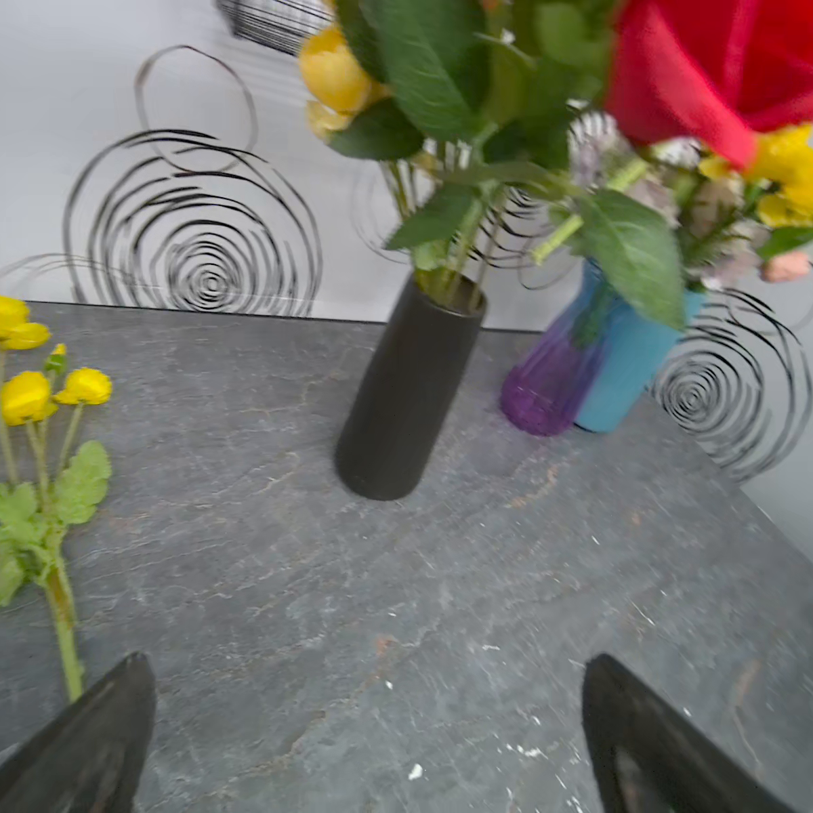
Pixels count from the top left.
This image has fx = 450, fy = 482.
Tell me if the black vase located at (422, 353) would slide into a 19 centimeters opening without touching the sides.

Yes.

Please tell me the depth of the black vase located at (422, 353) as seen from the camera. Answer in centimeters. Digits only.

36.5

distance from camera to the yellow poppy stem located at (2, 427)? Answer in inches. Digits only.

16.0

